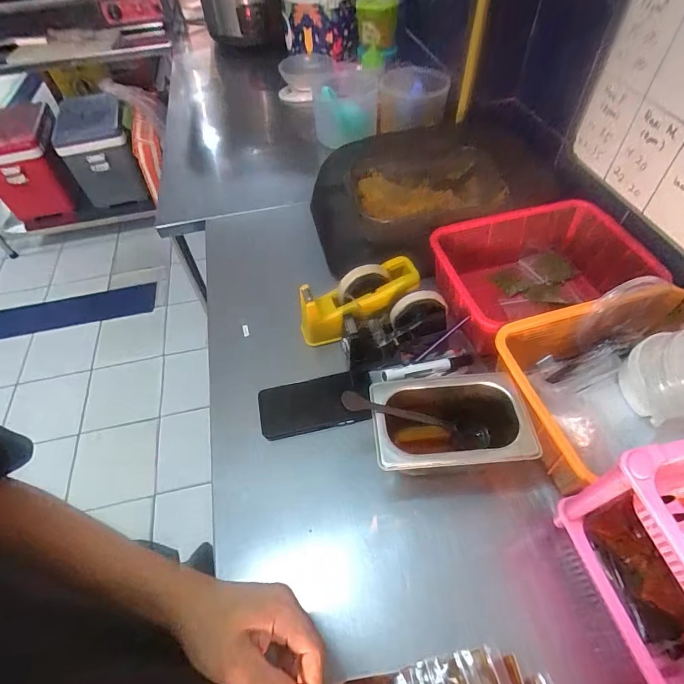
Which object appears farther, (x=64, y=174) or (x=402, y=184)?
(x=64, y=174)

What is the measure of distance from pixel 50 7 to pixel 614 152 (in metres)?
2.393

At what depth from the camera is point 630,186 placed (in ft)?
2.086

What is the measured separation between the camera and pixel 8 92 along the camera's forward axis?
2.079 meters

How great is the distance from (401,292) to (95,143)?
2.053 metres

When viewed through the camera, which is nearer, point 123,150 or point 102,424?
point 102,424

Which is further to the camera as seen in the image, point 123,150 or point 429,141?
point 123,150

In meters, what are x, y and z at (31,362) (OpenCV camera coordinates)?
(-1.333, 0.089, 1.736)

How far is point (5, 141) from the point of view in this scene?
6.625 ft

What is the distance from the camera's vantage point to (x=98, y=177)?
2.109 metres

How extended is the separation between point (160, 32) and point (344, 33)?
919 millimetres

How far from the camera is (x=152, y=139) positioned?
193.6 cm

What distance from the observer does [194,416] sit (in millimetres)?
1566

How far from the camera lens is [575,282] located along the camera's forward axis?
707 mm

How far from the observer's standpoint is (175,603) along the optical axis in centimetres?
31.5

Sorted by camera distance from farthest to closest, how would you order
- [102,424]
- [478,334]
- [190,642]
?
[102,424]
[478,334]
[190,642]

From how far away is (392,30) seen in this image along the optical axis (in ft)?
4.506

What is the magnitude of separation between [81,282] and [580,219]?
2.440 metres

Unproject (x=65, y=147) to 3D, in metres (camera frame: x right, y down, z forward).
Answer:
(-1.375, -0.965, 2.012)

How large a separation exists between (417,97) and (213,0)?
45.54 inches

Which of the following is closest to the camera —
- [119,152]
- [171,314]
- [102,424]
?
[102,424]

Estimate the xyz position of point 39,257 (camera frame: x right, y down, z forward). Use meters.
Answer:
(-1.665, -0.466, 2.233)

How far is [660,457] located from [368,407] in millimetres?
271
